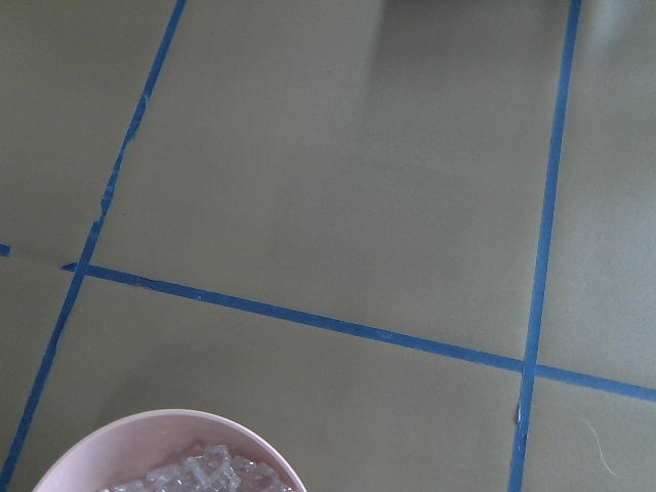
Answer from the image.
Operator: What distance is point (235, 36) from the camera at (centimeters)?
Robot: About 48.5 centimetres
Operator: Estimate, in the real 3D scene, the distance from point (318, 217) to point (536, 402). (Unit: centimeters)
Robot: About 24.1 centimetres
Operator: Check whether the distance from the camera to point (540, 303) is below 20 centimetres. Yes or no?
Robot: No
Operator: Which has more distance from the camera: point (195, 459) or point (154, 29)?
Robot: Point (154, 29)
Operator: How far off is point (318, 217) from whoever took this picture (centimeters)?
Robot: About 43.4 centimetres
